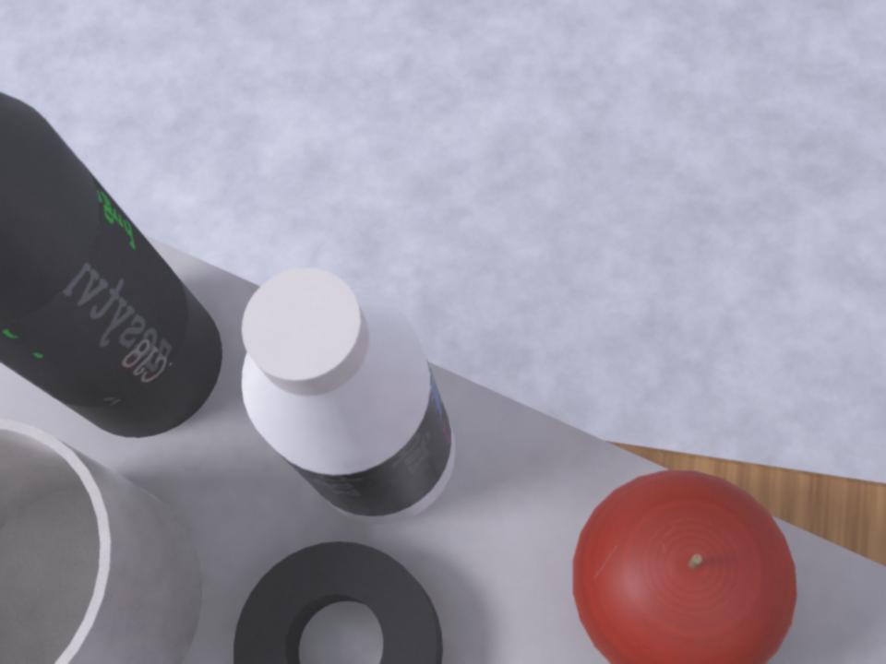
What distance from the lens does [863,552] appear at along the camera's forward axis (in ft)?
1.170

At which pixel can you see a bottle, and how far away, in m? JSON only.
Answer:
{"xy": [346, 396], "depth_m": 0.277}

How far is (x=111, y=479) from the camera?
1.076 feet

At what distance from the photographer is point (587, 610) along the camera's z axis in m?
0.315

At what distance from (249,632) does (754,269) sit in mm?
1068

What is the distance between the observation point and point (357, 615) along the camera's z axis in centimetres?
36.5

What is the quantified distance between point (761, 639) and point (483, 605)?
0.098 m

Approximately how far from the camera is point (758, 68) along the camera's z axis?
4.602 ft

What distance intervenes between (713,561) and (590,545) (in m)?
0.037

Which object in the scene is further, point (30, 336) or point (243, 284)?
point (243, 284)

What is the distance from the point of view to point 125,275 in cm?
31.6

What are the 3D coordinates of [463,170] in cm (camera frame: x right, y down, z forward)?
(2.7, -21.2, 139.6)

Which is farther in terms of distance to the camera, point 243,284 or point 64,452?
point 243,284

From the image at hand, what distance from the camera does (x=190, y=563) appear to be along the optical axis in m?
0.367

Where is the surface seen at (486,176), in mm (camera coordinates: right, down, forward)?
(57, -202, 1389)

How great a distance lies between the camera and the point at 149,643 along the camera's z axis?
1.093 feet

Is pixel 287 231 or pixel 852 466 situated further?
pixel 287 231

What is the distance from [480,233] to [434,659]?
1.048m
